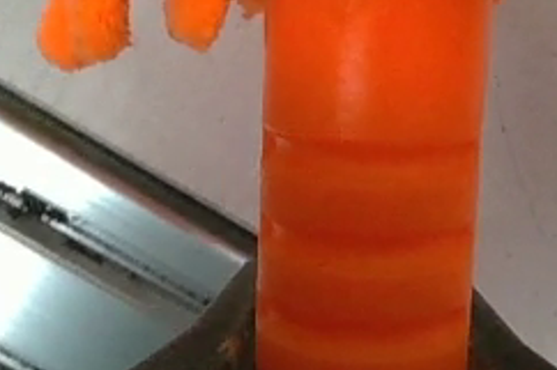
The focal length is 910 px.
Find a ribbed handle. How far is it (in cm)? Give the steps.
Pixel: (376, 19)
Endpoints: (259, 322), (466, 337)
Size in the image = √((466 - 259)² + (337 - 322)²) = 208 px
Physical size ≈ 2.2 cm
Depth = focal length · physical size / size in the image = 910 · 2.2 / 208 = 9.6 cm
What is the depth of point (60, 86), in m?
0.173
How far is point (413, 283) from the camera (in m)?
0.094
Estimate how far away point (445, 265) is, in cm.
9.6
